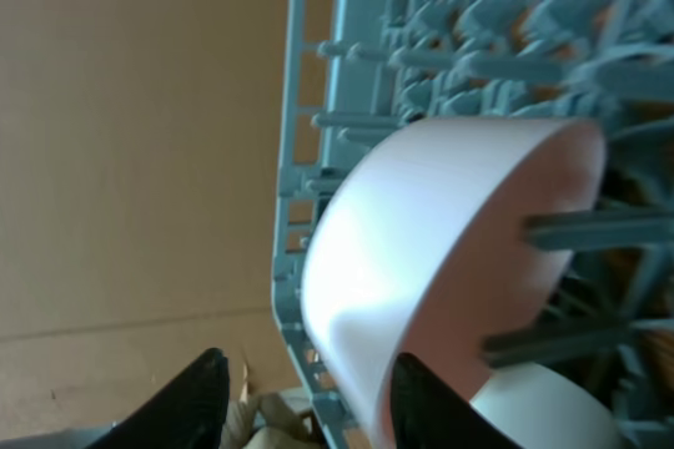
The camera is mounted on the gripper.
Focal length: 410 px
> In the left-right direction, how far is the dish rack near (602, 50) from the fingers, in m? Use signs: + is right.
0.133
> As viewed from the wrist camera, by how much is the dish rack near (602, 50) above or below the gripper's line, in m? Positive means up.
0.064
> How far ahead, along the approach direction, is the dish rack near (602, 50) from the gripper fingers, in m?
0.129
